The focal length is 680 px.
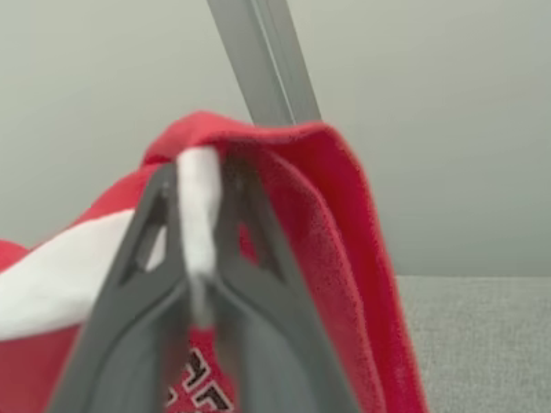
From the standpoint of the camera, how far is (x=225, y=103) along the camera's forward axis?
27.49 inches

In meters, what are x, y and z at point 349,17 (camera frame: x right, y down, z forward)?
(0.066, -0.168, 0.603)

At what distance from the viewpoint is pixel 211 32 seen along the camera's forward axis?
65.3cm

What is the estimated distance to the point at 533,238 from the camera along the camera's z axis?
689mm

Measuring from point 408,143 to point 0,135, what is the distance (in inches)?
20.04

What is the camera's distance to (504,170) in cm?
65.2

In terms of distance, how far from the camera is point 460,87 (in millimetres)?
612

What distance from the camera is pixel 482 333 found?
0.374m

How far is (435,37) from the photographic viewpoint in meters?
0.591

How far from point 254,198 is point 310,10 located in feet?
1.785

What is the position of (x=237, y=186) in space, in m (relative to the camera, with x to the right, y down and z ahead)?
(-0.005, -0.003, 0.097)

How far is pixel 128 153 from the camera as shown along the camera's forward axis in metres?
0.786

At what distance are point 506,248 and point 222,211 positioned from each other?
0.657m

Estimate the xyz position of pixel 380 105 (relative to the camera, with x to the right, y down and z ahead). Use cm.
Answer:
(9.8, -9.6, 65.0)

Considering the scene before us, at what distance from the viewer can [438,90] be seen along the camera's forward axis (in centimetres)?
62.1
